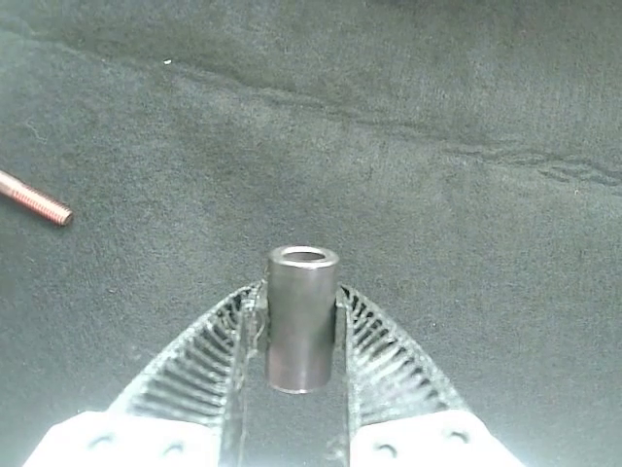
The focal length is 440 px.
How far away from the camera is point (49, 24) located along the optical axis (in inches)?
9.89

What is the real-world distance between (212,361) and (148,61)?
0.214 meters

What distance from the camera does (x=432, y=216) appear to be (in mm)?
260

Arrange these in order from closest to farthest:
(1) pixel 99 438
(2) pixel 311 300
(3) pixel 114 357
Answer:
(1) pixel 99 438, (2) pixel 311 300, (3) pixel 114 357

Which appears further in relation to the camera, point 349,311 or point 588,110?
point 588,110

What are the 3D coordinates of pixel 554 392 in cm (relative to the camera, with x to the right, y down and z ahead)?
(14.0, 9.3, 24.9)

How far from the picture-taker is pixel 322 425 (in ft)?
0.784

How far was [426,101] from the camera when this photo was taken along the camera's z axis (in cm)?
27.0

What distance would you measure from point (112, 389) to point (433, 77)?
0.839ft

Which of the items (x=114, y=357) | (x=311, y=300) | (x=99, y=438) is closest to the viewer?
(x=99, y=438)

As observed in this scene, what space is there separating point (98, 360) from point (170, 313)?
4.3cm

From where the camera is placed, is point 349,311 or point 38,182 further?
point 38,182

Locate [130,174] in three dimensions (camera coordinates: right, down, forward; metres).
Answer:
(-0.098, -0.029, 0.247)

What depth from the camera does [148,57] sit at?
0.841ft

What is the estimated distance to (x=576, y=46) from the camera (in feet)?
0.932

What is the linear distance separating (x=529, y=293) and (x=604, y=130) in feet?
0.383

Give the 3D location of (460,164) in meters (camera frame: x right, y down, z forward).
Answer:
(0.092, -0.038, 0.266)

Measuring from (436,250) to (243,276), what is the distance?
112mm

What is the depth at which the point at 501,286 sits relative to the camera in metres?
0.256

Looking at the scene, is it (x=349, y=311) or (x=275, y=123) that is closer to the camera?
(x=349, y=311)

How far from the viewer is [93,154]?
0.246 metres

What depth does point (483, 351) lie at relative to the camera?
24.9 centimetres

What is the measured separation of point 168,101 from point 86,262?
10.0 cm
